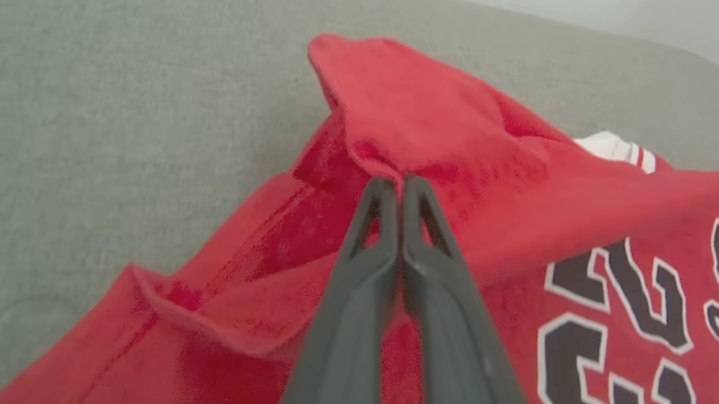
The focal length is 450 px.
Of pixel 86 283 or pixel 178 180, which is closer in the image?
pixel 86 283

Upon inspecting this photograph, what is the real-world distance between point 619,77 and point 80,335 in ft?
1.398

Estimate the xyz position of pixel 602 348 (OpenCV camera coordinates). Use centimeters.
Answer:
(9.4, 5.7, 17.0)

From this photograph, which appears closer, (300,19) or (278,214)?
(278,214)

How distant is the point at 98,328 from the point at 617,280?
0.650 ft

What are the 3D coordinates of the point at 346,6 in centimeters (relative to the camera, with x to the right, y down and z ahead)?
(-0.9, -13.8, 30.6)

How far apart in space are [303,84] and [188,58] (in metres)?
0.058

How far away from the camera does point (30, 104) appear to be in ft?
0.582

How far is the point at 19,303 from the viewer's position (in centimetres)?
13.9

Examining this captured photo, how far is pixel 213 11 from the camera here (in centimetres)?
25.1

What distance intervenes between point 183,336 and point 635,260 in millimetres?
191

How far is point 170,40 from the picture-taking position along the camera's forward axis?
0.224 meters

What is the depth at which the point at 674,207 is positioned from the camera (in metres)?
0.191

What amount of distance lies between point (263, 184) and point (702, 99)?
47.6 centimetres

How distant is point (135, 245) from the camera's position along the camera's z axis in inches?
6.28

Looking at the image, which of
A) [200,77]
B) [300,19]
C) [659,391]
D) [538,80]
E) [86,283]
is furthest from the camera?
[538,80]

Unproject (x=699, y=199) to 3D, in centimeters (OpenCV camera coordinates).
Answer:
(16.1, -0.1, 20.1)

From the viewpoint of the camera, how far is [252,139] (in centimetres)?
20.1

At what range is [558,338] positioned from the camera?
165mm

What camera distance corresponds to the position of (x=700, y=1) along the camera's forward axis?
2.191 feet

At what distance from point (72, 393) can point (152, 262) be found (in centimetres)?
4.6

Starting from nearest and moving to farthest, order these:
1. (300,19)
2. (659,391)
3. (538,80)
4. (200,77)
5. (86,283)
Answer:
(86,283) < (659,391) < (200,77) < (300,19) < (538,80)

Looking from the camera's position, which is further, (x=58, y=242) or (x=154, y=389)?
(x=58, y=242)
